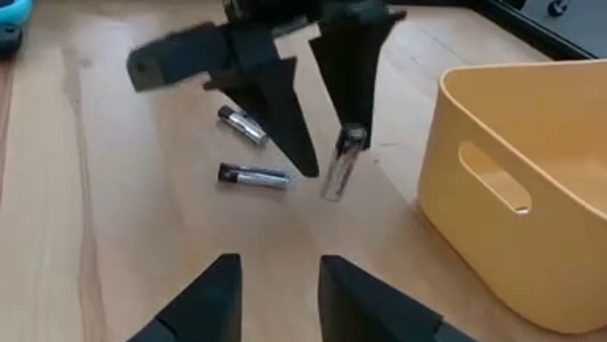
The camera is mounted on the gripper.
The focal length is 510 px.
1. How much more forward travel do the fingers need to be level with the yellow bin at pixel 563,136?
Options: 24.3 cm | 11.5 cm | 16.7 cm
24.3 cm
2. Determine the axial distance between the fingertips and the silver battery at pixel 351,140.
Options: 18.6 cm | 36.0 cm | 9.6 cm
18.6 cm
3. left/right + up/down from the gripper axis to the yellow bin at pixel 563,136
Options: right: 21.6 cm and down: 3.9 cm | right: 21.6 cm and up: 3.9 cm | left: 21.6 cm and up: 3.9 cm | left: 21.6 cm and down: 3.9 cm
right: 21.6 cm and down: 3.9 cm
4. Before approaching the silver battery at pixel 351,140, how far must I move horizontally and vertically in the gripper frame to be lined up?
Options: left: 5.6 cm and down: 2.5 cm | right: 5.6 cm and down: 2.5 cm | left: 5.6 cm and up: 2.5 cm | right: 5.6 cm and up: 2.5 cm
right: 5.6 cm and down: 2.5 cm
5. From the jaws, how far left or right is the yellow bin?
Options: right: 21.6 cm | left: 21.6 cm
right: 21.6 cm
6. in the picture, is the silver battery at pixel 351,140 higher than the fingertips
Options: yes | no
yes
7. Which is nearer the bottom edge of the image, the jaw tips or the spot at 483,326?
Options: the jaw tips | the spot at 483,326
the spot at 483,326
